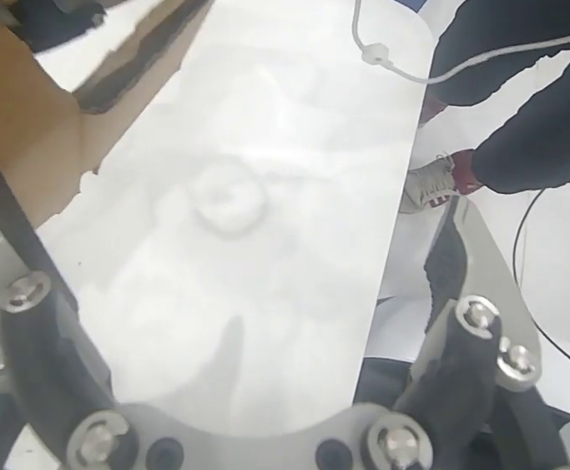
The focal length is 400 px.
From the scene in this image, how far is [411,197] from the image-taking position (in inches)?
47.60

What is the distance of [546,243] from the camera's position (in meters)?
1.326

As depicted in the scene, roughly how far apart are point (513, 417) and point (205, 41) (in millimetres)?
390

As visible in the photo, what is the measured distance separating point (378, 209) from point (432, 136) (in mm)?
1040

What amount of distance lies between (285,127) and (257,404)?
0.772 feet

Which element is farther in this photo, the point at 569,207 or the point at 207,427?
the point at 569,207

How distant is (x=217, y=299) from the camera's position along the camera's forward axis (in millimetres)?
310

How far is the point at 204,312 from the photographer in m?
0.304

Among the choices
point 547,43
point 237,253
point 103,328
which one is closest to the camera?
point 103,328

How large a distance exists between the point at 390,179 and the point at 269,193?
0.411 feet

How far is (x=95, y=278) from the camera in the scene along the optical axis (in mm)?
287

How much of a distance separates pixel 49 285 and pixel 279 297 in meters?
0.256

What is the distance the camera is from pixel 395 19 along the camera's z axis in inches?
18.38

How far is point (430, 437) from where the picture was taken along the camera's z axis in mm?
68

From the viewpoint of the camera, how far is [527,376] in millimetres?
85

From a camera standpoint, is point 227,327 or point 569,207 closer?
point 227,327

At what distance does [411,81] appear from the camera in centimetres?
44.2

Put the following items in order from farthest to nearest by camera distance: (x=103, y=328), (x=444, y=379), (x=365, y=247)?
(x=365, y=247)
(x=103, y=328)
(x=444, y=379)

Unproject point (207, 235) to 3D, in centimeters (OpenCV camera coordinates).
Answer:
(-6.2, 0.0, 32.1)

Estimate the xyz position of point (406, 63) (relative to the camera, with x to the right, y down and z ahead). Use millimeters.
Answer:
(140, -196, 449)

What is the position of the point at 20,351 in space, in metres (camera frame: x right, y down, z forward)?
(-0.046, 0.021, 0.068)

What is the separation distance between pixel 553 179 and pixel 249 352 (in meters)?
0.851

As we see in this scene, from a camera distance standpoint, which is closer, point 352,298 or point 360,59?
point 352,298
